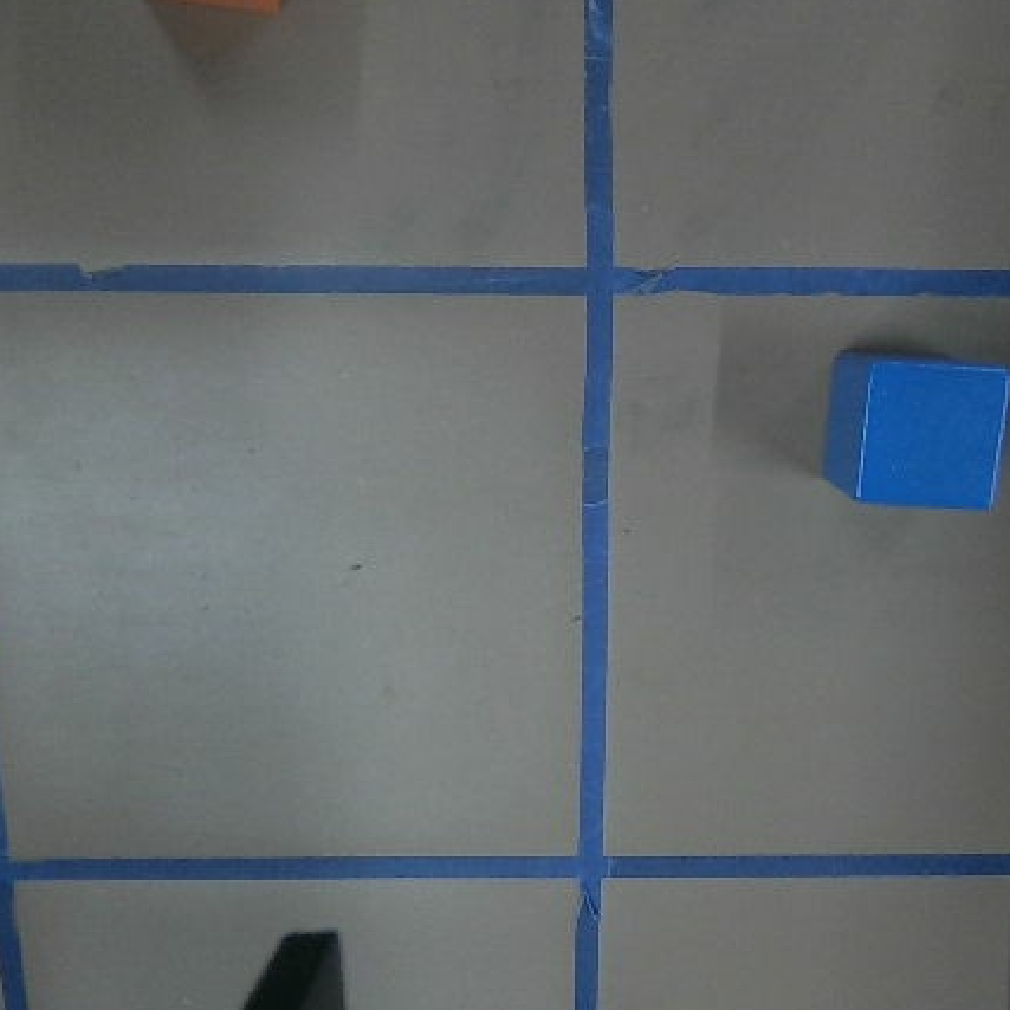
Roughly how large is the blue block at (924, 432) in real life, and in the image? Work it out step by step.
True span ≈ 6.3 cm
Edges: (828, 424), (1002, 440)
Span in the image = √((1002 − 828)² + (440 − 424)²) = 175 px
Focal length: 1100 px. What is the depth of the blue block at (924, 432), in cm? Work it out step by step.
Depth = focal length × true span / span in the image = 1100 × 6.3 / 175 = 39.6 cm
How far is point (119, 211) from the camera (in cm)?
40.1
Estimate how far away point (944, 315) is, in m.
0.417
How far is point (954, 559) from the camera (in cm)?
43.9
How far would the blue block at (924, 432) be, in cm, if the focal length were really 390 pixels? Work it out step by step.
Depth = focal length × true span / span in the image = 390 × 6.3 / 175 = 14.0 cm
